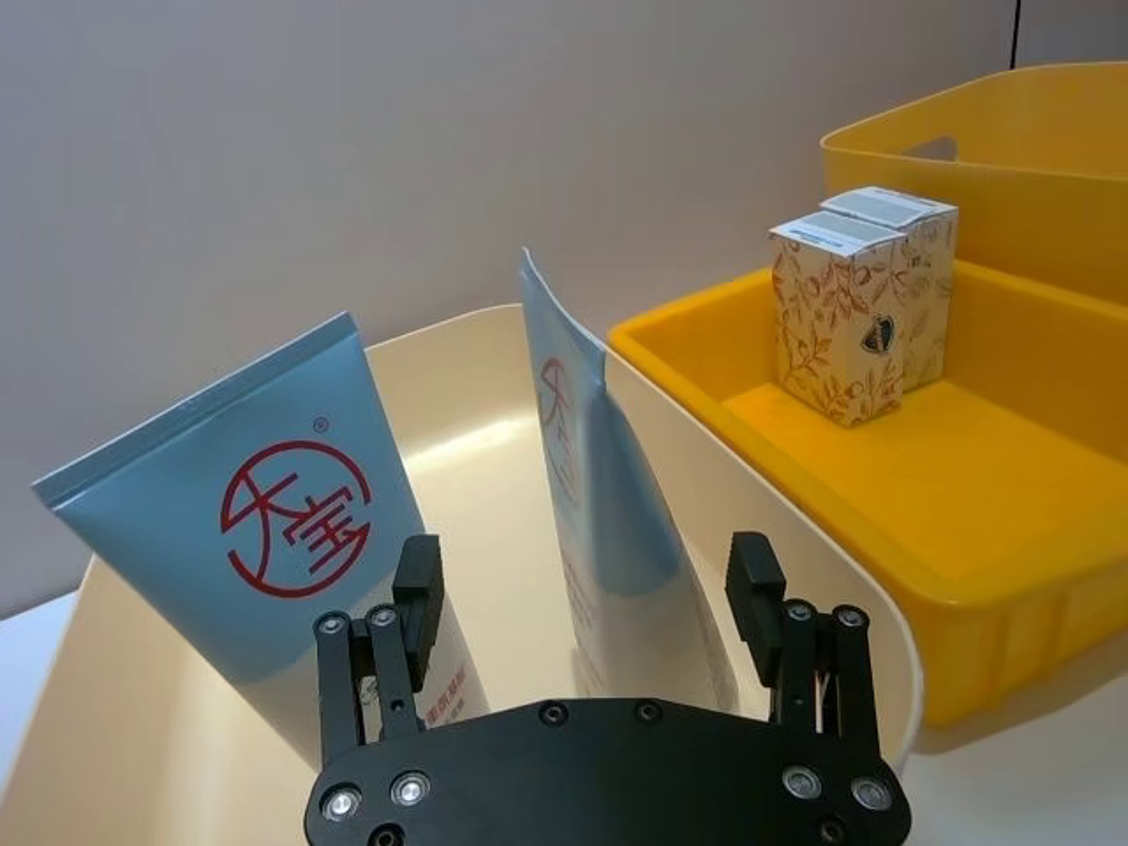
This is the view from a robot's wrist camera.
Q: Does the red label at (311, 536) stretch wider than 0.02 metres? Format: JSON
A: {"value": true}
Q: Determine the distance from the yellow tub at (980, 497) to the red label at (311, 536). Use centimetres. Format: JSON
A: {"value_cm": 28.8}
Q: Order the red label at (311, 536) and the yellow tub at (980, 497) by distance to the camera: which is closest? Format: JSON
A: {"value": "red label"}
